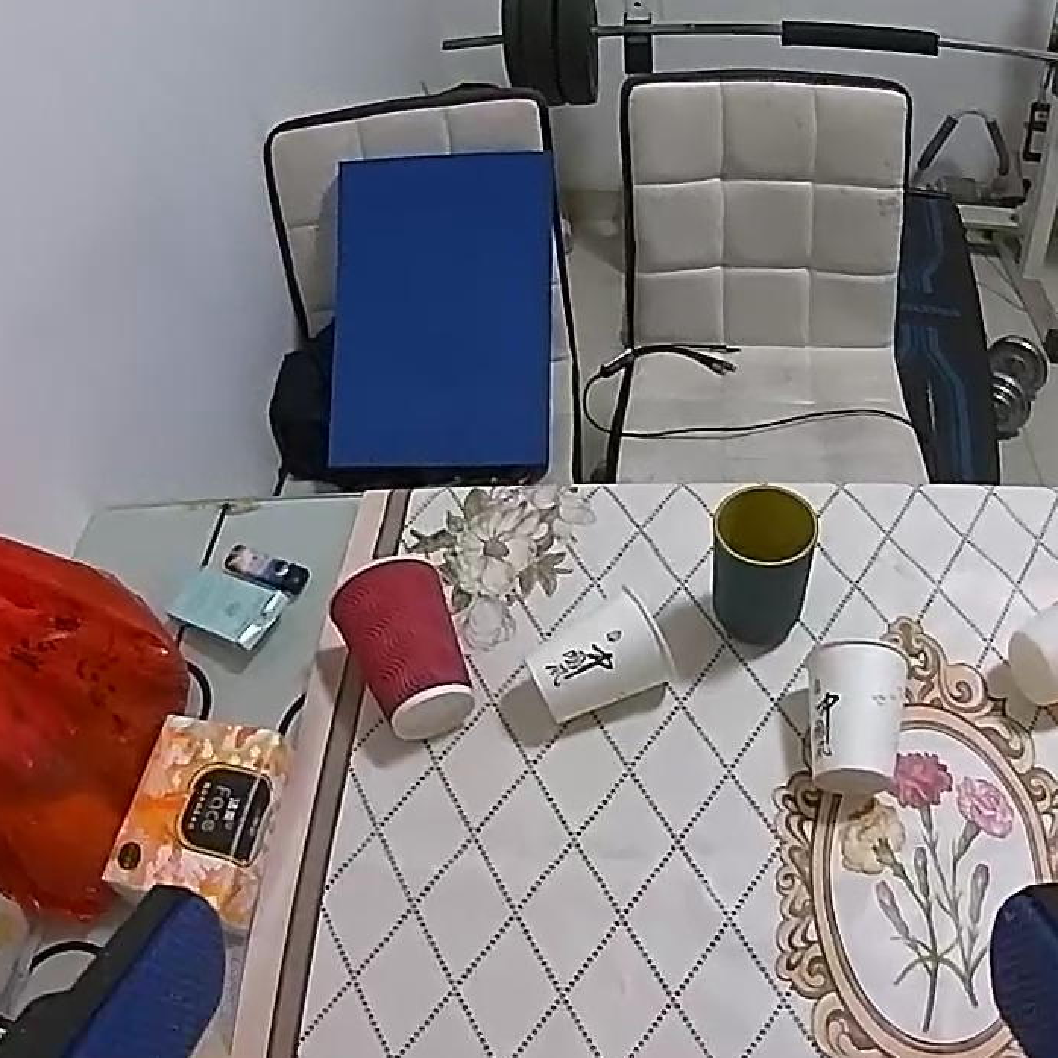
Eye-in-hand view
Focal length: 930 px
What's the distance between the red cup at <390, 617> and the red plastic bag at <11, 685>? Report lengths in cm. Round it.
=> 28 cm
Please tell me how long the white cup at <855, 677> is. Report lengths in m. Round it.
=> 0.10 m
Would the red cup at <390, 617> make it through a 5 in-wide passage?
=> yes
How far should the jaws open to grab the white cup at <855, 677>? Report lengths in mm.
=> 63 mm
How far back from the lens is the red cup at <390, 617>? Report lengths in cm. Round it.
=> 64 cm
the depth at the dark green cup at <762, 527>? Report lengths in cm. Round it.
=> 65 cm
